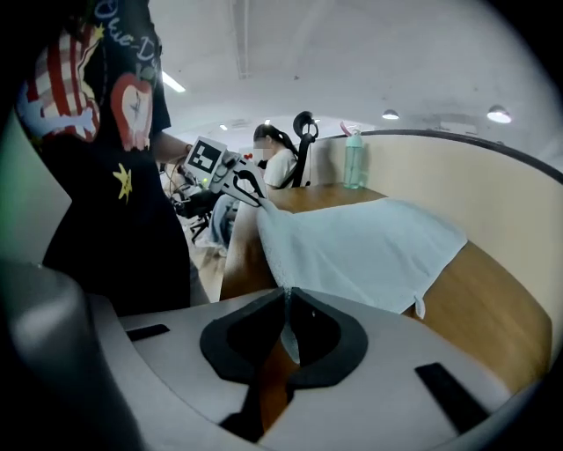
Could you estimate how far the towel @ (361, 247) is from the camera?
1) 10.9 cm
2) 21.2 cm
2
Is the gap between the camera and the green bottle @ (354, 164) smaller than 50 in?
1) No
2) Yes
2
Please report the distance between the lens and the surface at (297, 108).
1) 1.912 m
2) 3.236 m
2
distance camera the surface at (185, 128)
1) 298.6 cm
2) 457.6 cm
1
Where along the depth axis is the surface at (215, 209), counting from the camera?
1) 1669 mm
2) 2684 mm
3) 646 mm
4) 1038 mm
4
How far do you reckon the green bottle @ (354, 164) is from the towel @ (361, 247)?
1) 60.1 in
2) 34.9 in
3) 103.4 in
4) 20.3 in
4
